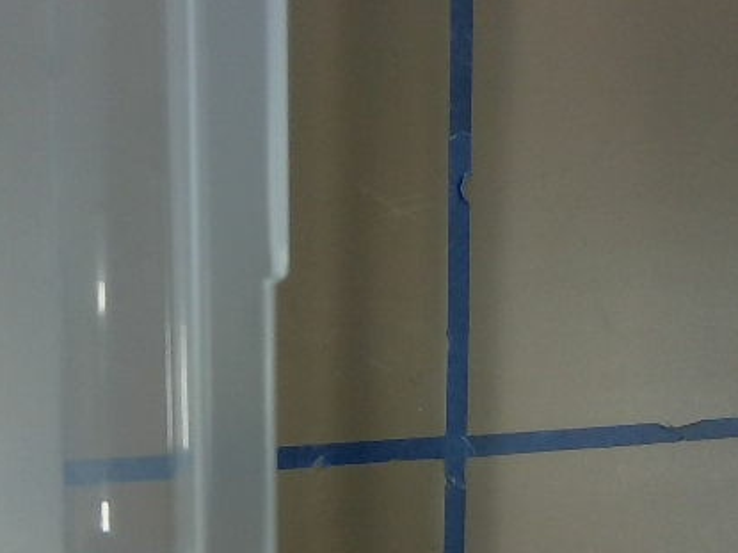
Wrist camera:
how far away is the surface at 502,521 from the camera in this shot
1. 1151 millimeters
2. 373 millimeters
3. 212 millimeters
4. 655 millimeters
2. 373 millimeters
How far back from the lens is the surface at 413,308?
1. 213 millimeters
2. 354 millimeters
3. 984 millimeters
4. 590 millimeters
2. 354 millimeters
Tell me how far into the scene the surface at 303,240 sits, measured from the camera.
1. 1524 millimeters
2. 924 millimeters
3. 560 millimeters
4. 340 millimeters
4. 340 millimeters
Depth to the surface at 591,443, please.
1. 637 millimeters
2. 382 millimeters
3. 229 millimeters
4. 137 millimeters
2. 382 millimeters
